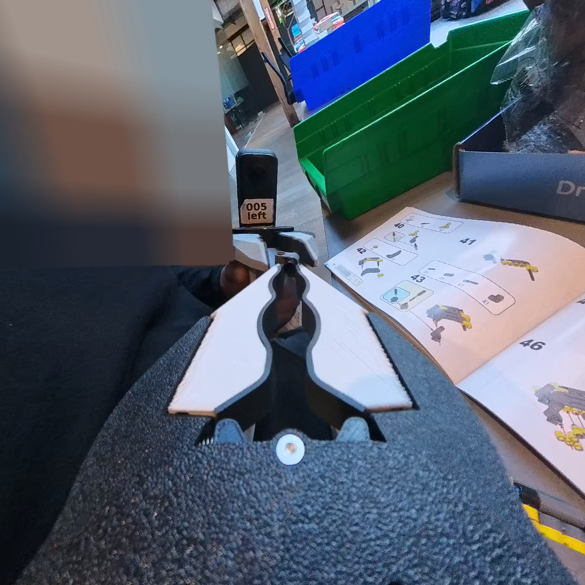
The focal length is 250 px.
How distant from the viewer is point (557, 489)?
11.7 cm

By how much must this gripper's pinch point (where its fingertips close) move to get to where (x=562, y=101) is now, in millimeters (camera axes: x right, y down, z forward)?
(202, -129, 30)

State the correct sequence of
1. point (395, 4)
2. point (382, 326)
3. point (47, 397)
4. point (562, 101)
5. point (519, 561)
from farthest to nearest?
point (395, 4), point (562, 101), point (47, 397), point (382, 326), point (519, 561)

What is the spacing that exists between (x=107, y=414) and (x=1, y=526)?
0.163 feet

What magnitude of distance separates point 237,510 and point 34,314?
171 mm

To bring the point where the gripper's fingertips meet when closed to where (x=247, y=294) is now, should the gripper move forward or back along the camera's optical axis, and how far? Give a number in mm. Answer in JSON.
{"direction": "back", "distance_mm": 45}

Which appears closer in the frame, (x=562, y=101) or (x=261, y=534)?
(x=261, y=534)

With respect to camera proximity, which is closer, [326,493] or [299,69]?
[326,493]

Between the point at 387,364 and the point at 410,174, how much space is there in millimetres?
319

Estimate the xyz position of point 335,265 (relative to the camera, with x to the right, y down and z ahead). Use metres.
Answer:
(0.050, -0.031, 0.289)

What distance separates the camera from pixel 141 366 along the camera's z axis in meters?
0.17

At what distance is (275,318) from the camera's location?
0.357 ft

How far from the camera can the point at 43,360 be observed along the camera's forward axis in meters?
0.13

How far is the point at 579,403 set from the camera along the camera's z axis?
12.3 centimetres

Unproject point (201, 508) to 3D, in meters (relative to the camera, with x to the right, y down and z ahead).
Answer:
(-0.016, 0.038, 0.043)

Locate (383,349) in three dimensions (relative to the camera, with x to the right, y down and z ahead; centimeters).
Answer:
(3.0, 1.9, 8.1)

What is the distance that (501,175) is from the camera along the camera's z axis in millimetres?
218

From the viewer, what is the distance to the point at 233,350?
0.08 m

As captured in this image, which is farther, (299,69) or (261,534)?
(299,69)

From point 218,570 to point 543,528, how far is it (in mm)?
140

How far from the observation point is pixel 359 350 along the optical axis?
0.08 m

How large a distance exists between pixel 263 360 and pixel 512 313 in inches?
7.00

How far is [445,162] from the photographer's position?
0.31 m

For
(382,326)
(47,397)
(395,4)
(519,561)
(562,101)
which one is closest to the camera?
(519,561)

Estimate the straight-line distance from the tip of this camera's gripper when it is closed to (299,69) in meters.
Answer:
0.60

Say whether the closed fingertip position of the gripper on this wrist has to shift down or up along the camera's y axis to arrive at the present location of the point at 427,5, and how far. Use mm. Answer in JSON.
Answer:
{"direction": "up", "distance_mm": 519}

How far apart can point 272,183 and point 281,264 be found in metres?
0.17
